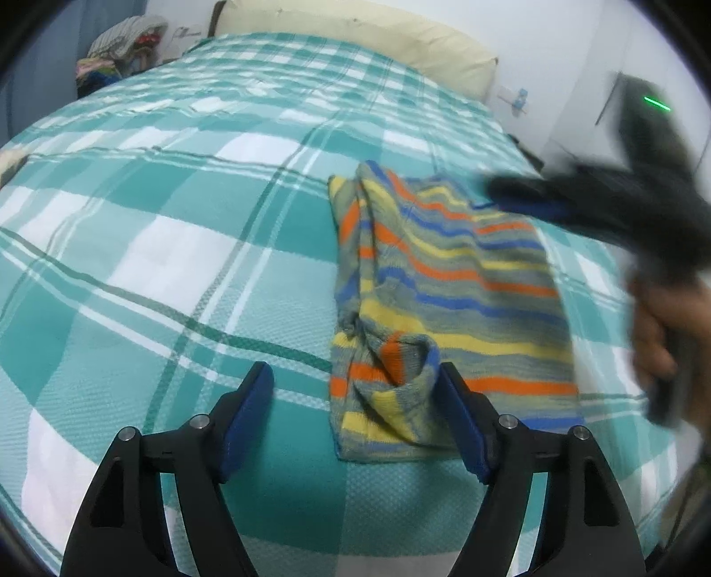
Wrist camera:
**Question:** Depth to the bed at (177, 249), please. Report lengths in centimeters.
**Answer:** ~15.7 cm

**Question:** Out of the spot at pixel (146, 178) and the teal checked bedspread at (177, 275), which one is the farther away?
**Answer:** The spot at pixel (146, 178)

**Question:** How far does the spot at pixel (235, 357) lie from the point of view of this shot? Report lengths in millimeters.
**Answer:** ~128 mm

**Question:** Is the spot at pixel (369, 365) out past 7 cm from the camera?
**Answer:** Yes

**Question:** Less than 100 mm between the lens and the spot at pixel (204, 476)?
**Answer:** Yes

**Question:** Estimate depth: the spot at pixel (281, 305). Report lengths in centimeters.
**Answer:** ~15.6 cm

